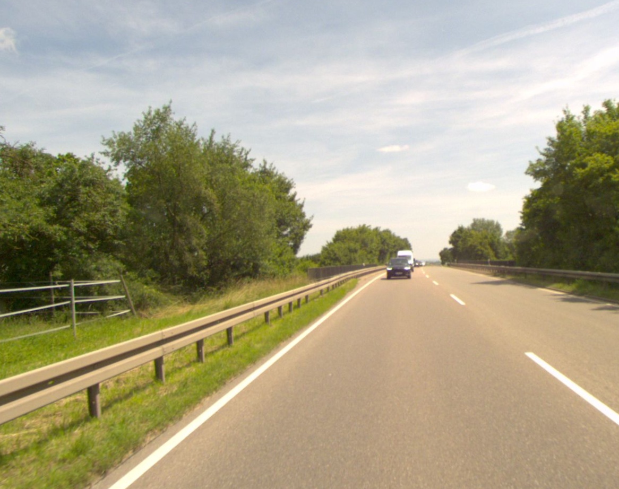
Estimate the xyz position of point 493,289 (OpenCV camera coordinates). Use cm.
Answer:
(876, 212, 2161)

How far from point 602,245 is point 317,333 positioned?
1976 cm

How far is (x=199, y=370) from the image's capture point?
757 centimetres

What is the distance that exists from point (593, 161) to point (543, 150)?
6.04m

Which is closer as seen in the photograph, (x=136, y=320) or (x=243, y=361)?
(x=243, y=361)

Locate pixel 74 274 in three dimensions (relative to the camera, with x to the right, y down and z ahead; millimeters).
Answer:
(-8016, 1092, 18767)

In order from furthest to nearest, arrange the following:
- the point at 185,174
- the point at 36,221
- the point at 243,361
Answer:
the point at 185,174, the point at 36,221, the point at 243,361

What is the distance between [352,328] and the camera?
1148 cm

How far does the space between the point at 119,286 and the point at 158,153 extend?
5.53 m

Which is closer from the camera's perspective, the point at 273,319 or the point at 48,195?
the point at 273,319

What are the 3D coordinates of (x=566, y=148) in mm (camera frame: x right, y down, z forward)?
(13984, -5235, 24353)

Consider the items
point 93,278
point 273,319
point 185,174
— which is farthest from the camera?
point 185,174

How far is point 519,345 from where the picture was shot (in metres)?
8.24

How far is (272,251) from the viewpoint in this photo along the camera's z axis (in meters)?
27.3

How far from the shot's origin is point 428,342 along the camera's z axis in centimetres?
900

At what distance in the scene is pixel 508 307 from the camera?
14040 millimetres

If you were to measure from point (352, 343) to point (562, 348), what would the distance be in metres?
3.93

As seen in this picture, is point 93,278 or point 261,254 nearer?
point 93,278

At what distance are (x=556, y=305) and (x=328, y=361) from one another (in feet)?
31.8

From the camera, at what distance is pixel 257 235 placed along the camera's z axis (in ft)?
79.0

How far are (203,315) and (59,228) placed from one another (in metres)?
5.77

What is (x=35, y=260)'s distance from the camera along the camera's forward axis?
2004 cm

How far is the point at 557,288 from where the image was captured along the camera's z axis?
61.4 ft
